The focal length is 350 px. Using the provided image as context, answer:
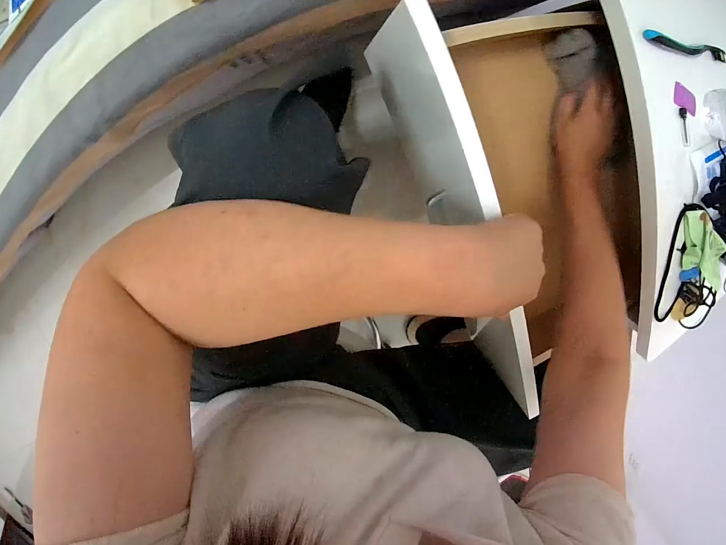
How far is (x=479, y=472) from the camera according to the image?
213 millimetres

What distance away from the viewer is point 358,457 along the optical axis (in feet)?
0.672

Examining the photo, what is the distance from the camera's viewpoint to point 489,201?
0.817ft

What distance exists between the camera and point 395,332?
851 mm

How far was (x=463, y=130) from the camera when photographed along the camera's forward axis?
228 millimetres

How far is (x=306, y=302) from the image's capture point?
6.95 inches

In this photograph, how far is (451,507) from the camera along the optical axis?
0.185m

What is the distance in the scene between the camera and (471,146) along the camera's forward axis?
233 mm
